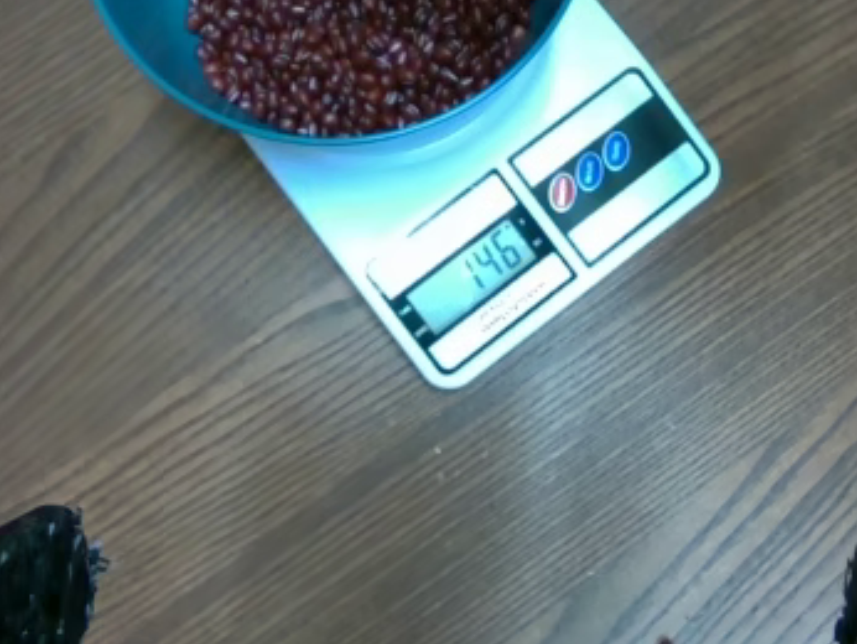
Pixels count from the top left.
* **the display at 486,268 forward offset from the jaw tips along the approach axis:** 9 inches
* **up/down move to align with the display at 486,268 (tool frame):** down by 3 inches
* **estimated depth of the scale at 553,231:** 13 inches
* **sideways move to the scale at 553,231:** 1 inch right
